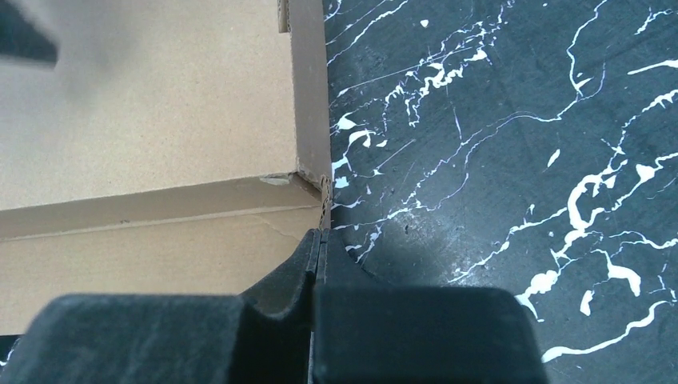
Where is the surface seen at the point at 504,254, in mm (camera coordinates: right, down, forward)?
(80, 28, 168)

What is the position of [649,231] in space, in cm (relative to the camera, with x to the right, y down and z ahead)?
(14.2, 1.6, 15.7)

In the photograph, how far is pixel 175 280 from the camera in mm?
190

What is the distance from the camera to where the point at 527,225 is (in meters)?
0.168

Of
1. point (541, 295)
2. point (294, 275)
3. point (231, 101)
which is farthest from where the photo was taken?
point (541, 295)

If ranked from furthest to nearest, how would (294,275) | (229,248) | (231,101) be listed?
(229,248) > (231,101) > (294,275)

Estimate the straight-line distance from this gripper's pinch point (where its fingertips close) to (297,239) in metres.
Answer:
0.035

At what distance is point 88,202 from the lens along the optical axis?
15.0 centimetres

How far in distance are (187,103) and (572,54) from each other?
191 millimetres

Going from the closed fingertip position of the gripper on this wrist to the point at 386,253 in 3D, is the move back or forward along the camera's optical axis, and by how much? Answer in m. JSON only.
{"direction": "forward", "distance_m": 0.030}

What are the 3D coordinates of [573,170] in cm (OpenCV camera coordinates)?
(11.5, -1.2, 16.8)

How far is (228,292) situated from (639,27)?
0.826 ft

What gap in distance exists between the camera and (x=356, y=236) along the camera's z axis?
184mm

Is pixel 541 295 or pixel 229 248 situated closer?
pixel 541 295

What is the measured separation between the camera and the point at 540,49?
0.182 metres

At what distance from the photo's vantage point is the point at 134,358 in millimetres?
29

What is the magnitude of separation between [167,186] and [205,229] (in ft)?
0.186

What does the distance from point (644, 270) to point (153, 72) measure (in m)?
0.235

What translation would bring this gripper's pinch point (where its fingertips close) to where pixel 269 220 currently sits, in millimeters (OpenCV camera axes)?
(-29, -4, 34)

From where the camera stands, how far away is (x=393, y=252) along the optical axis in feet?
0.586

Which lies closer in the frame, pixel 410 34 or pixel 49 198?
pixel 49 198

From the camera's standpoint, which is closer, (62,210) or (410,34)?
(62,210)

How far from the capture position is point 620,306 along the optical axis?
6.07 inches

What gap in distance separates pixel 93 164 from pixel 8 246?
0.130 meters

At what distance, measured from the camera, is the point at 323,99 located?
186 millimetres

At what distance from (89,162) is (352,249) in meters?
0.127

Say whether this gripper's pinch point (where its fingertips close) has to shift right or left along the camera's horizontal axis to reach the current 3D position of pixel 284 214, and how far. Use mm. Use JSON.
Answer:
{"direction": "left", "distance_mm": 21}
